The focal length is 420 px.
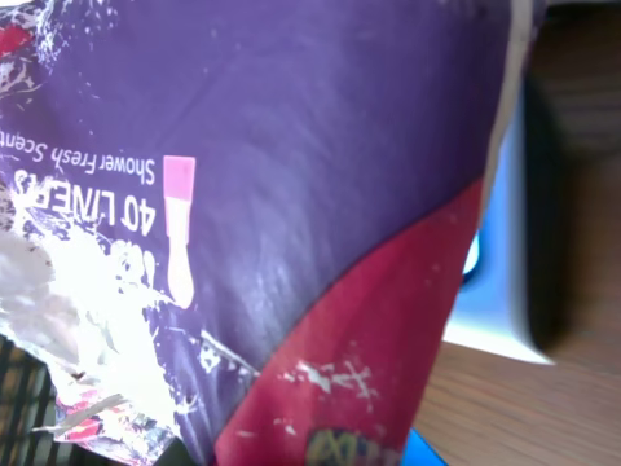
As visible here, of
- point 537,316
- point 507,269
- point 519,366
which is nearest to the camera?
point 507,269

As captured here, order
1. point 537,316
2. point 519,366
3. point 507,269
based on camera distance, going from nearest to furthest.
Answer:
1. point 507,269
2. point 537,316
3. point 519,366

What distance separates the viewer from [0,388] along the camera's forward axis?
380 millimetres

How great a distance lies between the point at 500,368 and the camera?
7.85 inches

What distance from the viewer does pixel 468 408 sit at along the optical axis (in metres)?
0.205

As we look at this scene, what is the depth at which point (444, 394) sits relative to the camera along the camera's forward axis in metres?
0.214

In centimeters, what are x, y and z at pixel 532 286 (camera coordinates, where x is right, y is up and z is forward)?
(8.4, -2.0, 16.6)

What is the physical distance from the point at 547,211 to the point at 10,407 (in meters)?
0.475

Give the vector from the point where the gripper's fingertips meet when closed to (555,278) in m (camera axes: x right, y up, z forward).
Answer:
(0.113, 0.015, 0.095)

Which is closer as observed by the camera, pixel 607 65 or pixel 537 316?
pixel 537 316

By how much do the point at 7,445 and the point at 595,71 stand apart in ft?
1.758

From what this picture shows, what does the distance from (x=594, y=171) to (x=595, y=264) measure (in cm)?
4.1

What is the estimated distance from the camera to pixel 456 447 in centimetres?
20.5

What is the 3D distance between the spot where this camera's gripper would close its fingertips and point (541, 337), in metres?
0.141

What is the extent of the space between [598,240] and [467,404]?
3.68 inches

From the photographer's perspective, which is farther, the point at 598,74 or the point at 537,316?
the point at 598,74

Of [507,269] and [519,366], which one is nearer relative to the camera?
[507,269]

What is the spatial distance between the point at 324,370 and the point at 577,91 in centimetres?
19.8

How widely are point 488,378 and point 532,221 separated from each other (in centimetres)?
7.8

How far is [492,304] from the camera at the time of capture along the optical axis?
0.144 meters

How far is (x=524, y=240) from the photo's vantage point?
155 mm

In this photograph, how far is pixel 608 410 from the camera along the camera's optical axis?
169 millimetres

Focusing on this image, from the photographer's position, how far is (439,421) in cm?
21.4

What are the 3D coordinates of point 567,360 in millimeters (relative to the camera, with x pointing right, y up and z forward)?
(107, -53, 182)

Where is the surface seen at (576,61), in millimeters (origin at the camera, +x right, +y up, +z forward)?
(124, 80, 204)

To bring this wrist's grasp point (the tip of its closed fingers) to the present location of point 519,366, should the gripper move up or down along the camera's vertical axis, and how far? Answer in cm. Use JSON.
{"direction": "down", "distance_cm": 2.5}
